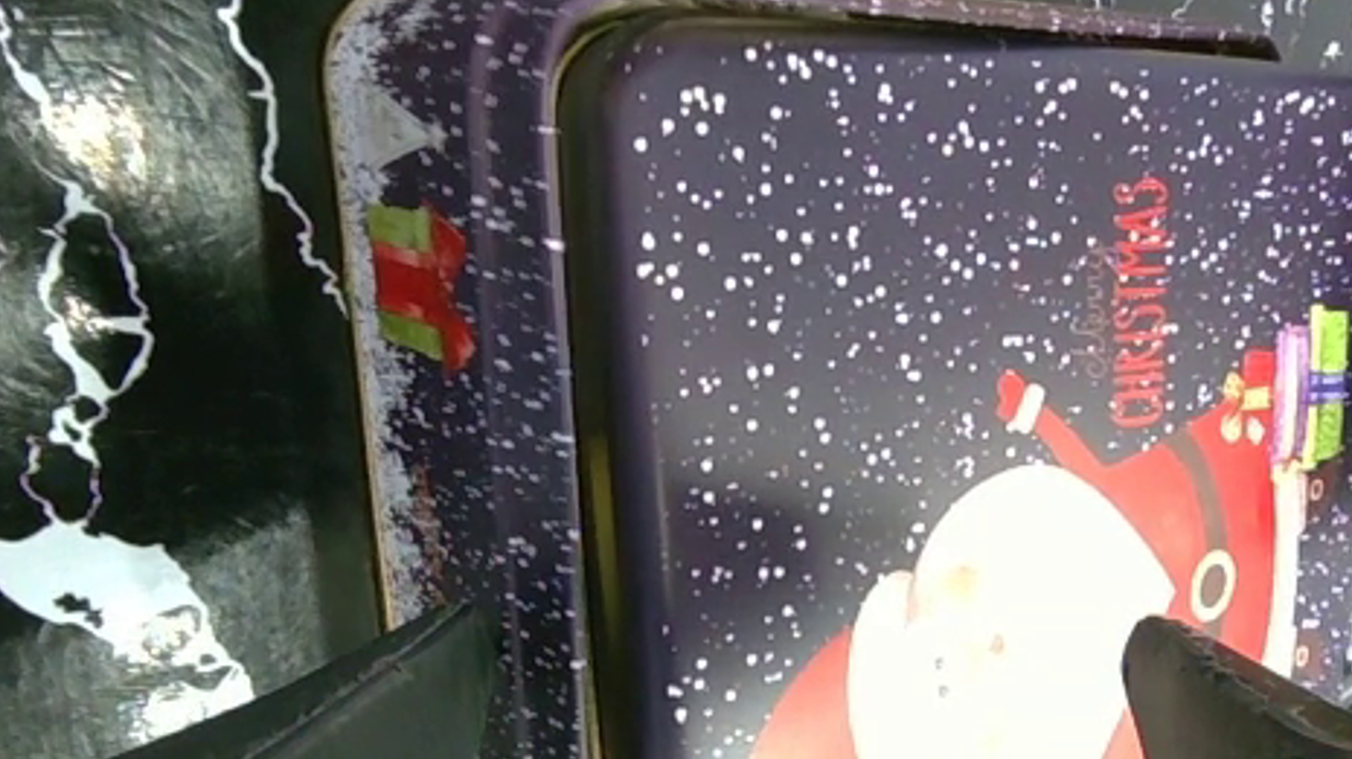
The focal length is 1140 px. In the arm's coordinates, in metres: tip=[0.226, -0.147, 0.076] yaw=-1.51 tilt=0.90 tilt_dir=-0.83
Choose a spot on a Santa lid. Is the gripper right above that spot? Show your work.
Santa lid: pixel (995, 545)
Where the gripper would land: (802, 639)
Gap right in the image ≈ 0.035 m
Gap up in the image ≈ 0.005 m
Image right, in the arm's axes = (cos(yaw), sin(yaw)) = (cos(-1.51), sin(-1.51)) = (0.061, -0.998)
Image up, in the arm's axes = (-sin(yaw), cos(yaw)) = (0.998, 0.061)
Move = gap right · image right + gap up · image up = 0.035 · (0.061, -0.998) + 0.005 · (0.998, 0.061) = (0.007, -0.035) m
Target = tip + move = (0.226, -0.147) + (0.007, -0.035) = (0.233, -0.182) m
Distance to move = √(0.007² + (-0.035)²) = 0.036 m
Lined up (within 0.02 m)? 0.036 ≥ 0.02, so no
